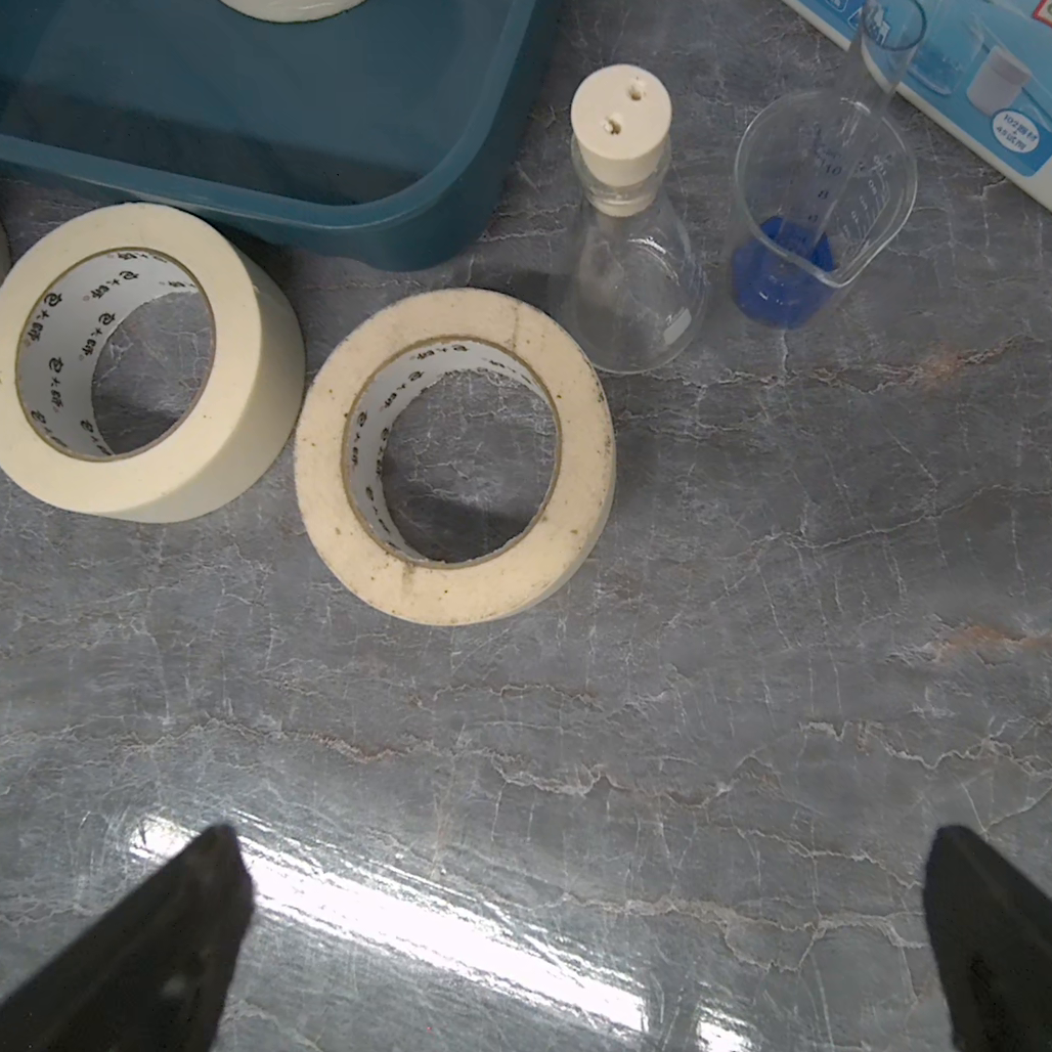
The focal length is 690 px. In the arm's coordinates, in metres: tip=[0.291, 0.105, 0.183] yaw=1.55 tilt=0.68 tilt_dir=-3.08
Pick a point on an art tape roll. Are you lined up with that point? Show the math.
Art tape roll: pixel (444, 331)
Going straight down, the gripper lands at: (614, 719)
Offset right in the image ≈ -0.062 m
Offset up in the image ≈ 0.134 m
Image right, in the arm's axes = (cos(yaw), sin(yaw)) = (cos(1.55), sin(1.55)) = (0.021, 1.000)
Image up, in the arm's axes = (-sin(yaw), cos(yaw)) = (-1.000, 0.021)
Move = offset right * image right + offset up * image up = -0.062 * (0.021, 1.000) + 0.134 * (-1.000, 0.021) = (-0.135, -0.059) m
New position = tip + move = (0.291, 0.105) + (-0.135, -0.059) = (0.156, 0.046) m
Distance to move = sqrt((-0.135)^2 + (-0.059)^2) = 0.147 m
Lined up (within 0.02 m)? 0.147 >= 0.02, so no
